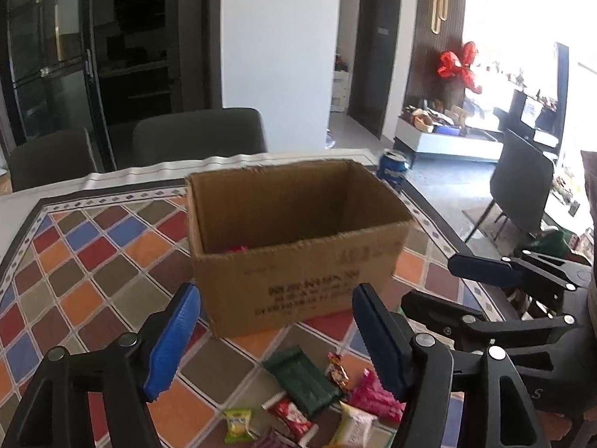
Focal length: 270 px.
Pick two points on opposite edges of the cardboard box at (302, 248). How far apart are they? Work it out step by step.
Physical size ≈ 19.3 cm
Edges: (292, 164), (311, 317)
Apparent size = √((311 - 292)² + (317 - 164)²) = 154 px
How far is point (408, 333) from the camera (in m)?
0.078
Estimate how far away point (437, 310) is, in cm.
11.4
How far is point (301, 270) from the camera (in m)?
0.245
